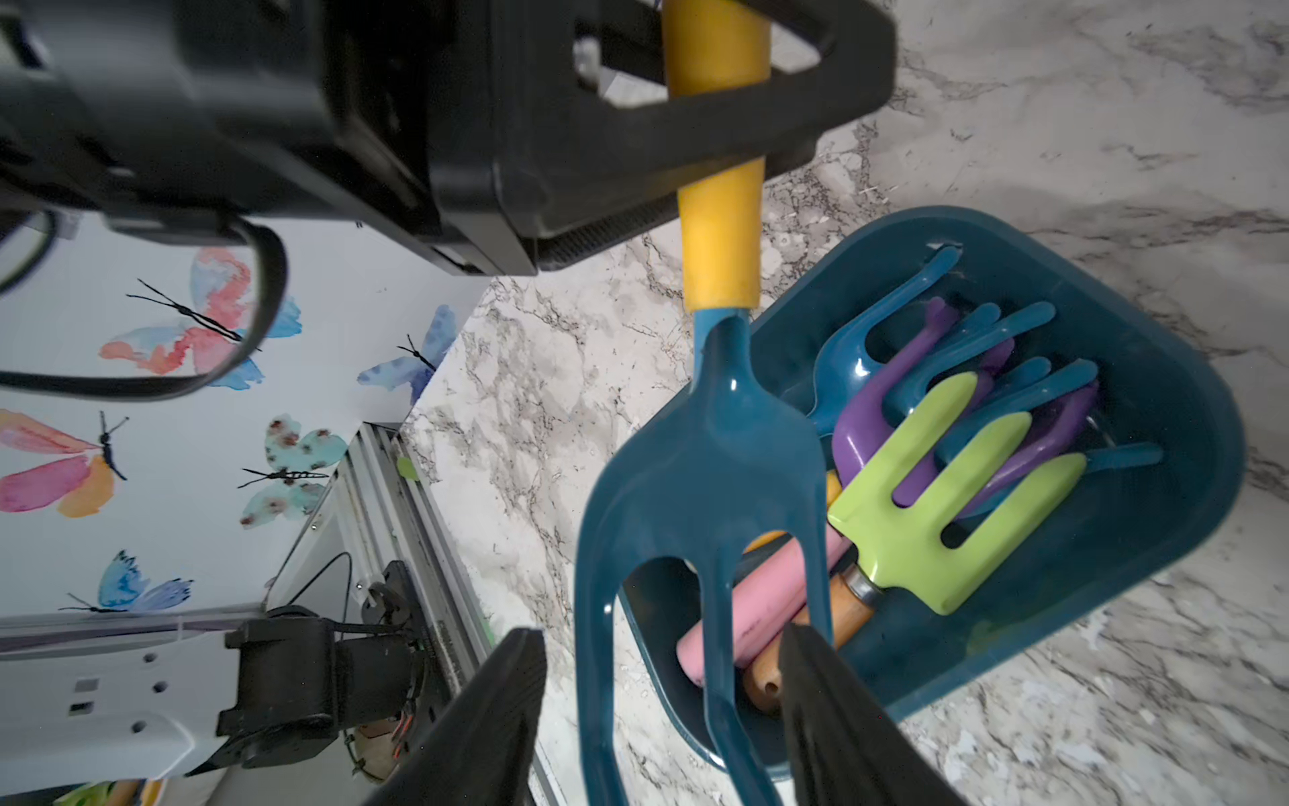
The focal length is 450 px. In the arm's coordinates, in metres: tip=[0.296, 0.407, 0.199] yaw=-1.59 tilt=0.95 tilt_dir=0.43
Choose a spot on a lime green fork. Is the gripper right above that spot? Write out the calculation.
Lime green fork: pixel (907, 517)
Spot straight below the gripper: (830, 612)
Error right in the picture ≈ 0.046 m
Error up in the picture ≈ 0.042 m
Picture right, in the arm's axes = (cos(yaw), sin(yaw)) = (cos(-1.59), sin(-1.59)) = (-0.019, -1.000)
Picture up, in the arm's axes = (-sin(yaw), cos(yaw)) = (1.000, -0.019)
Move = error right × picture right + error up × picture up = 0.046 × (-0.019, -1.000) + 0.042 × (1.000, -0.019) = (0.041, -0.047) m
Goal = tip + move = (0.296, 0.407) + (0.041, -0.047) = (0.337, 0.360) m
Distance to move = √(0.041² + (-0.047)²) = 0.062 m
Lined up (within 0.02 m)? 0.062 ≥ 0.02, so no
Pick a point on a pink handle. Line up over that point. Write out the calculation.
Pink handle: pixel (767, 593)
Spot straight below the gripper: (830, 612)
Error right in the picture ≈ -0.020 m
Error up in the picture ≈ 0.010 m
Picture right, in the arm's axes = (cos(yaw), sin(yaw)) = (cos(-1.59), sin(-1.59)) = (-0.019, -1.000)
Picture up, in the arm's axes = (-sin(yaw), cos(yaw)) = (1.000, -0.019)
Move = error right × picture right + error up × picture up = -0.020 × (-0.019, -1.000) + 0.010 × (1.000, -0.019) = (0.010, 0.020) m
Goal = tip + move = (0.296, 0.407) + (0.010, 0.020) = (0.306, 0.427) m
Distance to move = √(0.010² + 0.020²) = 0.022 m
Lined up before moving (within 0.02 m)? 0.022 ≥ 0.02, so no
